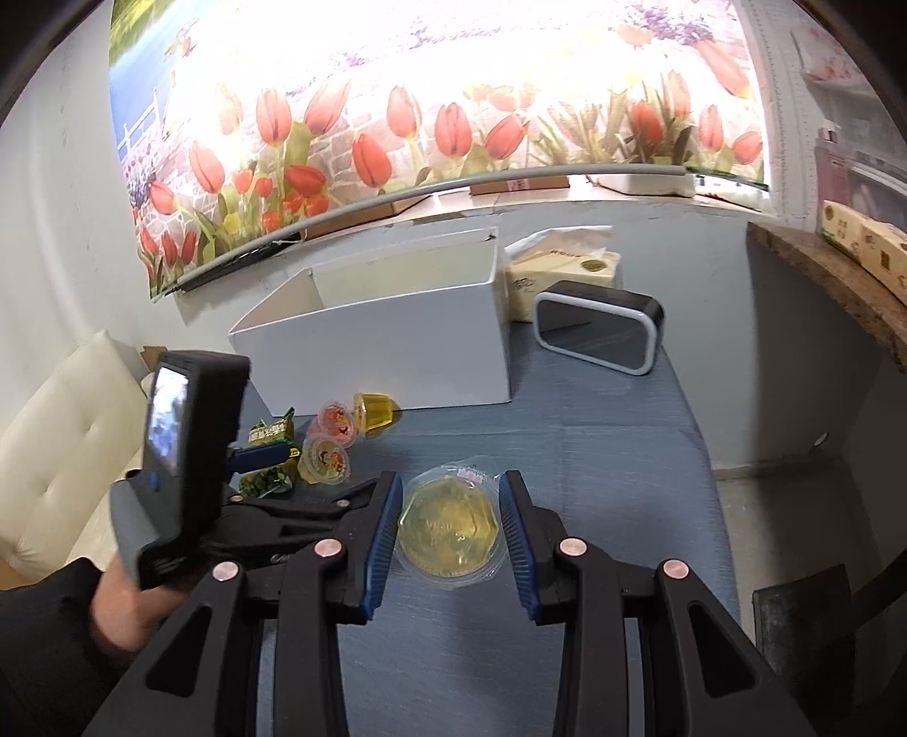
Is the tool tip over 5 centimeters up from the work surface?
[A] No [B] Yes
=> [B]
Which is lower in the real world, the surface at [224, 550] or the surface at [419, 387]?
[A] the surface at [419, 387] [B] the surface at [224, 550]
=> [A]
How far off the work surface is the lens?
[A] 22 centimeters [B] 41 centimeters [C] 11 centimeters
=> [A]
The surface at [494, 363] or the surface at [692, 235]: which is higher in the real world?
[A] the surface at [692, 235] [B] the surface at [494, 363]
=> [A]
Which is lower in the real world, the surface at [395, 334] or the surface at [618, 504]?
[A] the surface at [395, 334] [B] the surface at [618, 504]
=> [B]
